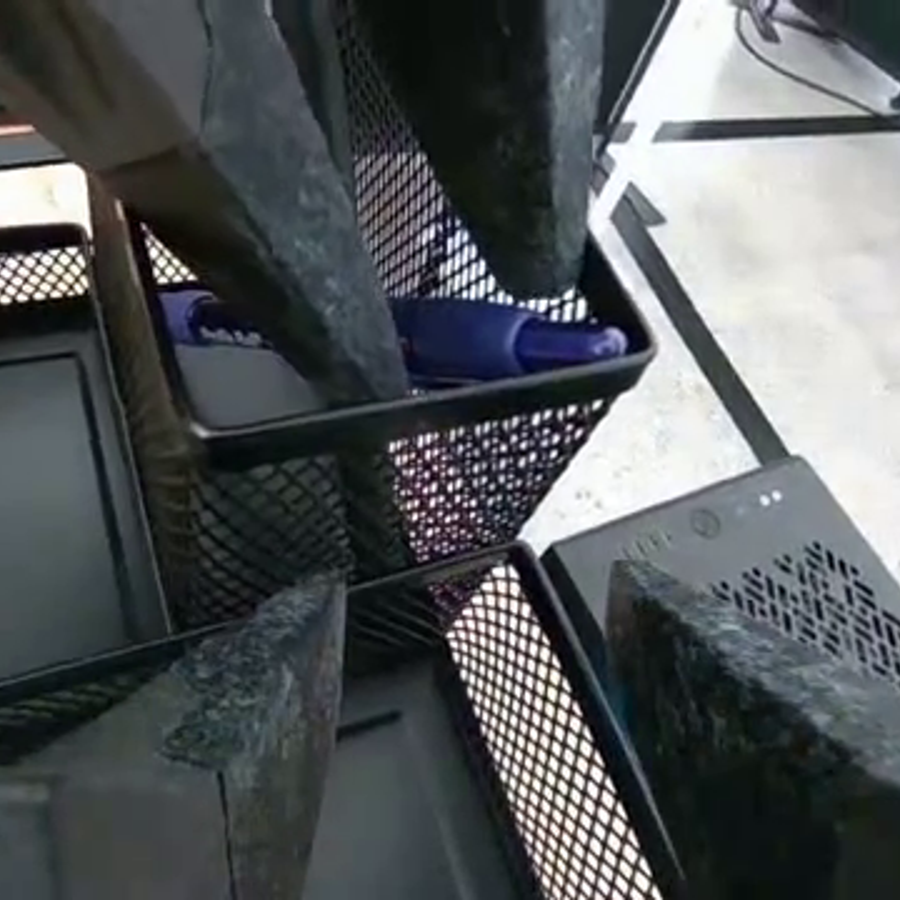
In image space, the end effector points at the organizer at (488, 803) after moving down.
Lining my fingers up with the organizer at (488, 803) takes a sideways move of 2.4cm right.
Along where the gripper points, the separation between its tips and the organizer at (488, 803) is 13.9cm.
